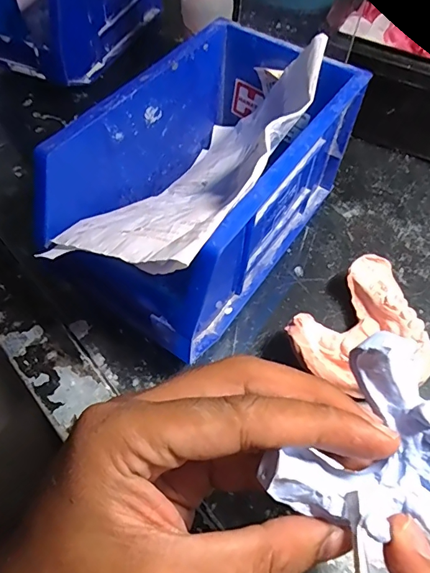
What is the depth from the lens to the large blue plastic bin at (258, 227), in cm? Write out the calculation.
Opposite edges: (294, 44), (99, 305)
True size across the view ≈ 18.2 cm
Size in pixels = sqrt((294 - 99)^2 + (305 - 44)^2) = 326 px
Focal length ≈ 440 px
Depth = focal length * true size / size in pixels = 440 * 18.2 / 326 = 24.6 cm
